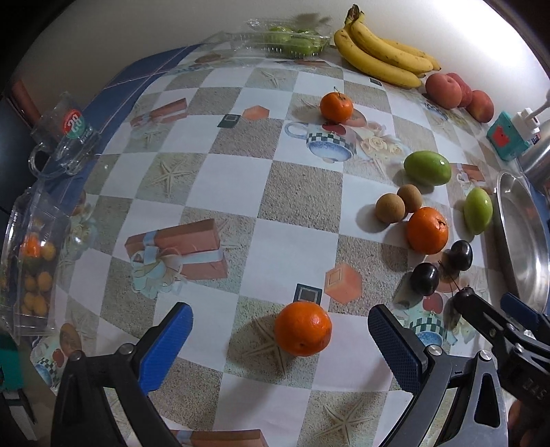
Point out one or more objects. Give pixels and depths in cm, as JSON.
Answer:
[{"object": "orange", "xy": [303, 328], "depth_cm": 11.6}, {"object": "tablecloth", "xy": [234, 193], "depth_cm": 17.8}]

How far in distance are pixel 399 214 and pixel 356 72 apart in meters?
0.282

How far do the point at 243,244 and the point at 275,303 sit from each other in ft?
0.169

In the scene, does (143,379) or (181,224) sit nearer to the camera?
(143,379)

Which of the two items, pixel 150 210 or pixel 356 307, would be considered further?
pixel 150 210

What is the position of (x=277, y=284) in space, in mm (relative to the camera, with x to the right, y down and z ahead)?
(-1, 32, 154)

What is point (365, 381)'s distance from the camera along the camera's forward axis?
12.9cm

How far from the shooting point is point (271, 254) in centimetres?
16.1

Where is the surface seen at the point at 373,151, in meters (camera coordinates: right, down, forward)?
(0.102, -0.097, 0.195)

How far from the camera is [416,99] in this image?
23.6 cm

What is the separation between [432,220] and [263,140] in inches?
6.83

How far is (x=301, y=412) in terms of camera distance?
12.2cm

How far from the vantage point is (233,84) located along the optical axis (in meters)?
0.228

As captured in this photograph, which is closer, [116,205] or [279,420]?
[279,420]

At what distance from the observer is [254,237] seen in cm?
16.5

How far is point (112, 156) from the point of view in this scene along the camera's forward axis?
199 millimetres

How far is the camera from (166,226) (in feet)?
0.552

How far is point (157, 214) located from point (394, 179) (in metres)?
0.234
